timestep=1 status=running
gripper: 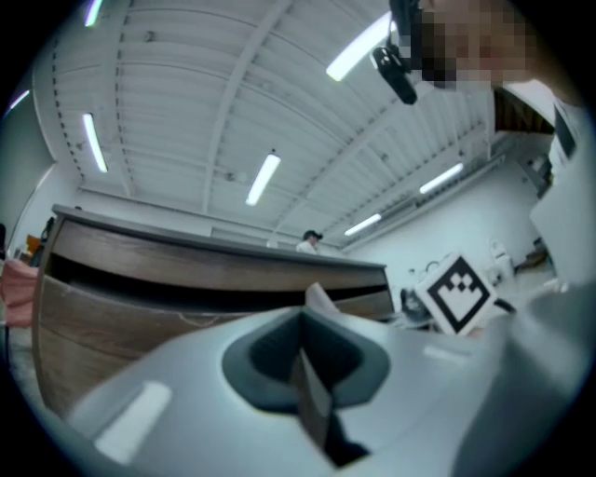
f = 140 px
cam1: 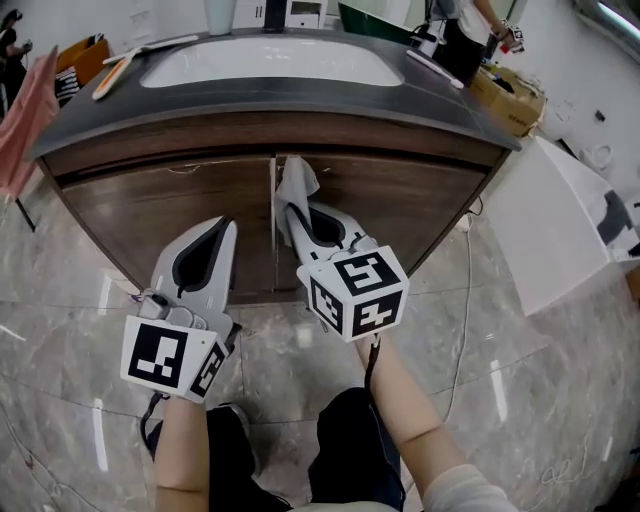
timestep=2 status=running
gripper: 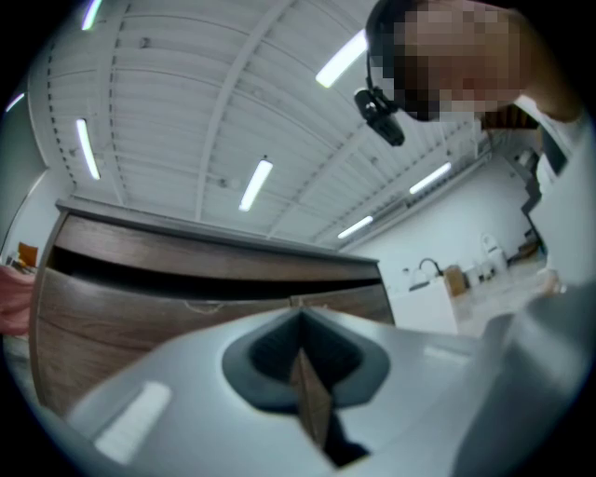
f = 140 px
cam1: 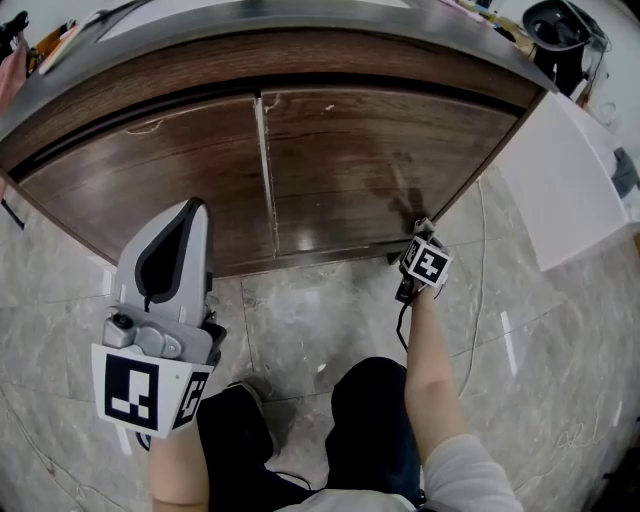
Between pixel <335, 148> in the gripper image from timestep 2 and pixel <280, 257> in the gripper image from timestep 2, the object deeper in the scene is pixel <335, 148> in the gripper image from timestep 2.
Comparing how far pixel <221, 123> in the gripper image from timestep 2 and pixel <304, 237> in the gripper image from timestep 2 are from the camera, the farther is pixel <304, 237> in the gripper image from timestep 2.
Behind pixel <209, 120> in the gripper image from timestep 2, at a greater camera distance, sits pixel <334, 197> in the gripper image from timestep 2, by 6.0ft.
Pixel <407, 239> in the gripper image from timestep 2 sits 11.8ft from the camera.
